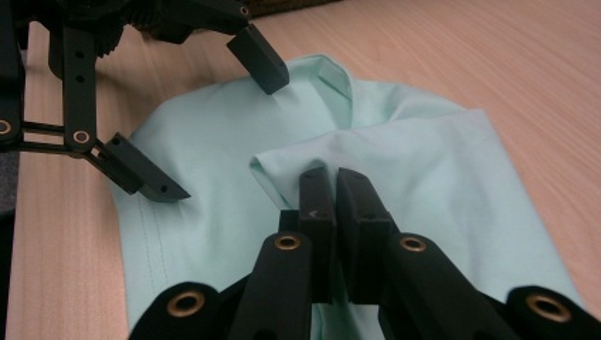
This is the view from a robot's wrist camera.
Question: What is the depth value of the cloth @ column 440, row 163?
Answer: 0.151 m.

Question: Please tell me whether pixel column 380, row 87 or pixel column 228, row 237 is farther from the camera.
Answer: Pixel column 380, row 87.

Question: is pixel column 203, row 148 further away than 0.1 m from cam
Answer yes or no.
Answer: Yes.

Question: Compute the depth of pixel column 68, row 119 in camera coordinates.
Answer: 0.117 m.

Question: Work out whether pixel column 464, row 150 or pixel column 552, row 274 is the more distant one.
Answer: Pixel column 464, row 150.

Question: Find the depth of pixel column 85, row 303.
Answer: 0.126 m.

